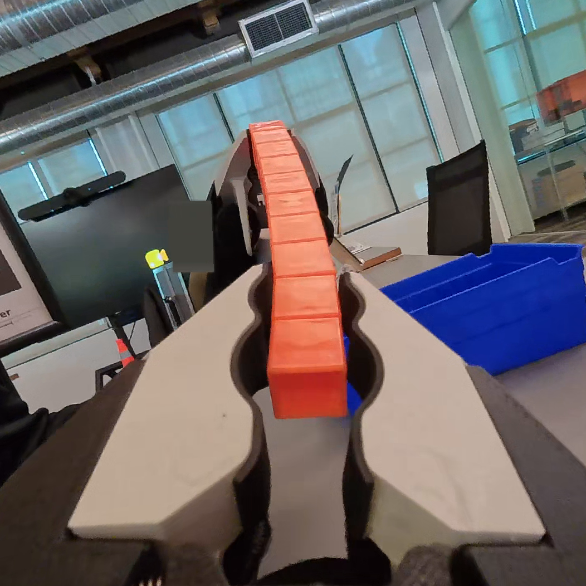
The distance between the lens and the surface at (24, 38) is 312.3 cm.
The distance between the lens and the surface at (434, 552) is 5.7 cm.
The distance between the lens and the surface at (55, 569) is 5.7 cm.
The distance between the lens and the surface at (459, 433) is 7.6 cm.
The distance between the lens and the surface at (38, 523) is 6.3 cm.
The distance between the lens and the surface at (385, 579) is 25.8 cm.
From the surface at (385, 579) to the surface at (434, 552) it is 24.7 cm.
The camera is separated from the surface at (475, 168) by 163.8 cm.
